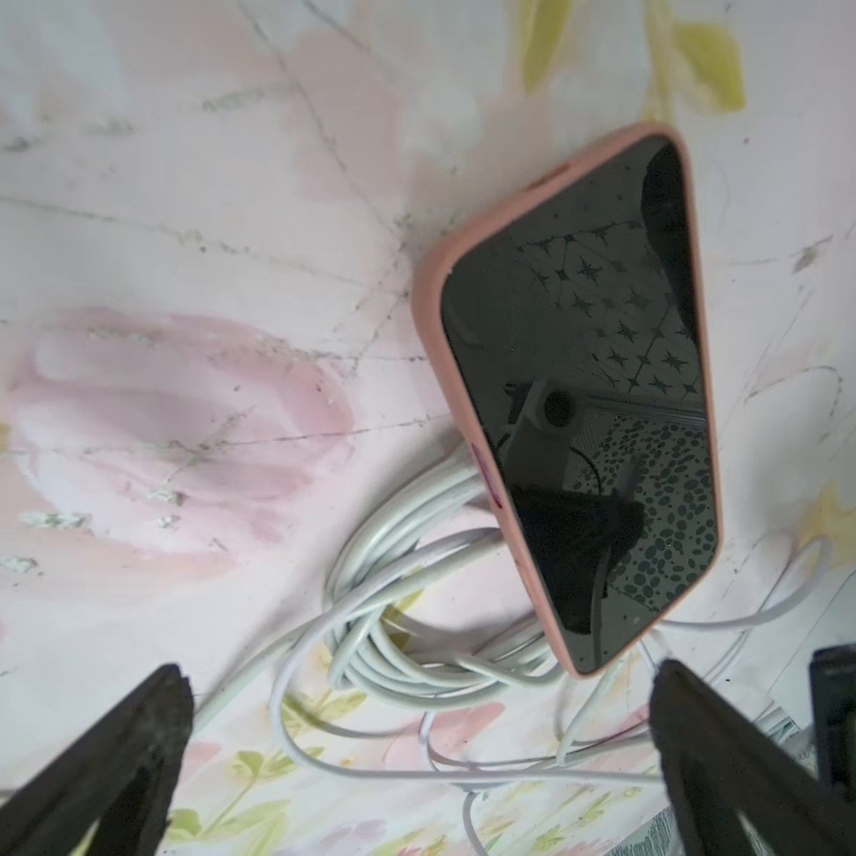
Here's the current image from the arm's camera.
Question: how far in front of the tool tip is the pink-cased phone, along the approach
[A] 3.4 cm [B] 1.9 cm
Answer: A

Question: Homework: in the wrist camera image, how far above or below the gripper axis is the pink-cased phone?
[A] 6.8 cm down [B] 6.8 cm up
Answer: B

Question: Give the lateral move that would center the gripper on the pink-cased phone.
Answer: 0.2 cm right.

